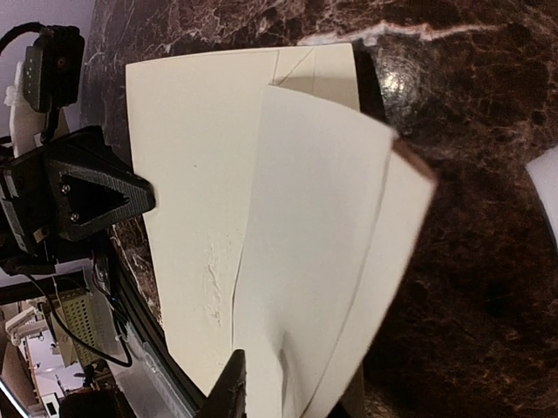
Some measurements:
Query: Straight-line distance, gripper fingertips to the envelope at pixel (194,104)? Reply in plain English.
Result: Around 10.7 centimetres, I'd say.
